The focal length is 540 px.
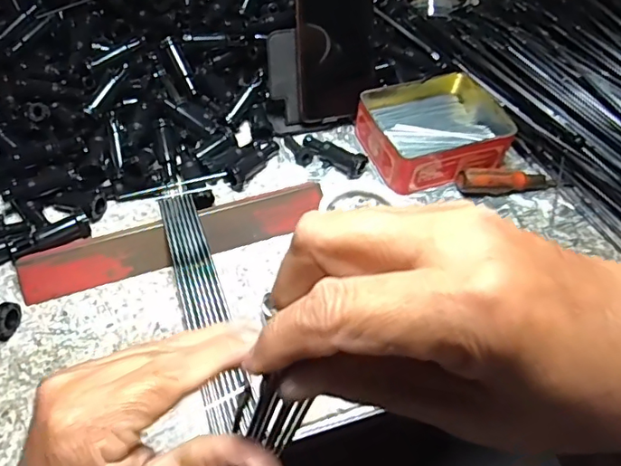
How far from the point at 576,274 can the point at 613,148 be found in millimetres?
420

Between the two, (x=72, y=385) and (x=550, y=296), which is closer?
(x=550, y=296)

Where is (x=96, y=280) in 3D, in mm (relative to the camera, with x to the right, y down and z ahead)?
(-176, 39, 428)

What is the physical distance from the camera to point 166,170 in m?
0.495

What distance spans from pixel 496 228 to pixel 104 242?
35.3cm

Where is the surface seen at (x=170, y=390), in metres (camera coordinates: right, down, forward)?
(-0.052, 0.057, 0.200)

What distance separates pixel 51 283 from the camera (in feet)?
1.377

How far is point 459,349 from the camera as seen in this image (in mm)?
144

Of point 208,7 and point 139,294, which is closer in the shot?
point 139,294

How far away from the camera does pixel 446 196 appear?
512 mm

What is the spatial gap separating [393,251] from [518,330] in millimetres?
37

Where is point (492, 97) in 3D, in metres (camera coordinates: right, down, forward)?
(0.176, -0.135, 0.537)

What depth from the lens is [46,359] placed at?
393 millimetres

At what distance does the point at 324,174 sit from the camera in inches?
20.70

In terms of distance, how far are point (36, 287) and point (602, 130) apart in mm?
523

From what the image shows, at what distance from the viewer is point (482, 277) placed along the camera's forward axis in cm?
14.2

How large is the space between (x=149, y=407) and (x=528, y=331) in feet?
0.428

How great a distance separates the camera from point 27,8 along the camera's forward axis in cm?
50.8

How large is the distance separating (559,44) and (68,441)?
1.879 ft

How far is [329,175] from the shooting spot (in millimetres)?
529

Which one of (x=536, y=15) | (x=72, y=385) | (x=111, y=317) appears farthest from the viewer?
(x=536, y=15)

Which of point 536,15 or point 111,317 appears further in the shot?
point 536,15

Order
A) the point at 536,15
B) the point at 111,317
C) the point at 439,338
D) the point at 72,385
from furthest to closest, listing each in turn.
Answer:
the point at 536,15 > the point at 111,317 > the point at 72,385 > the point at 439,338
